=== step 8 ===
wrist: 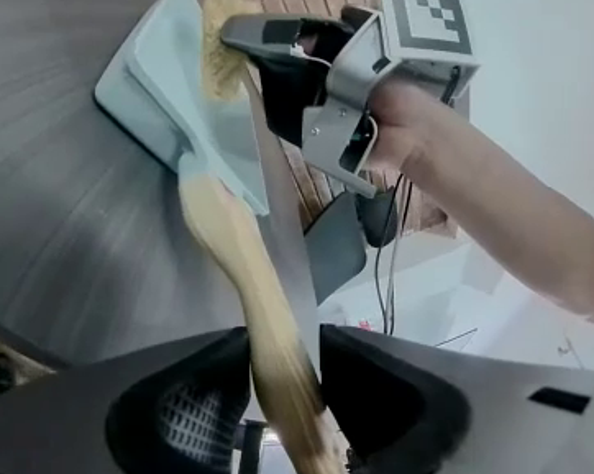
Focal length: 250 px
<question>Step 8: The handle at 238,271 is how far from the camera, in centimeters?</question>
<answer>About 10 cm.</answer>
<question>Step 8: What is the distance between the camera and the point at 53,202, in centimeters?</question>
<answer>About 6 cm.</answer>
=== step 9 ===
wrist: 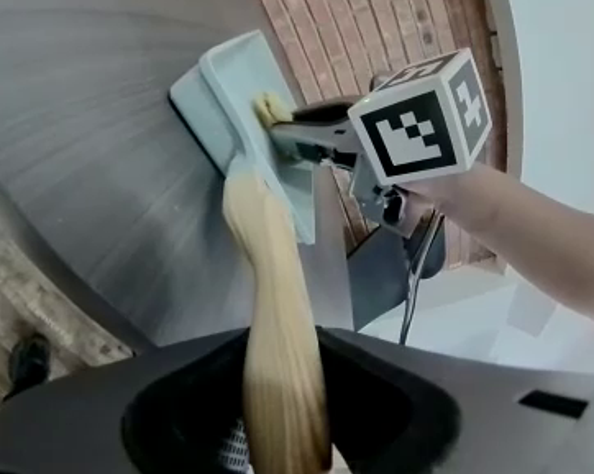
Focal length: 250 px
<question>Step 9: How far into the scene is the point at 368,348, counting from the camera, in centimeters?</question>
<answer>About 8 cm.</answer>
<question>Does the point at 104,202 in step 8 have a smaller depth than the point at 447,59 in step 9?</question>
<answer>Yes.</answer>
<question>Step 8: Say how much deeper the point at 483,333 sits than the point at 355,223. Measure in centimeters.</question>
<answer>About 89 cm.</answer>
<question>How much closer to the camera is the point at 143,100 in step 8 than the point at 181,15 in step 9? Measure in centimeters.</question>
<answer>5 cm.</answer>
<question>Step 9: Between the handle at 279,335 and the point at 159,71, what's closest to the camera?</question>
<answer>The handle at 279,335.</answer>
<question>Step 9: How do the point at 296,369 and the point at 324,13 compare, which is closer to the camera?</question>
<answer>The point at 296,369.</answer>
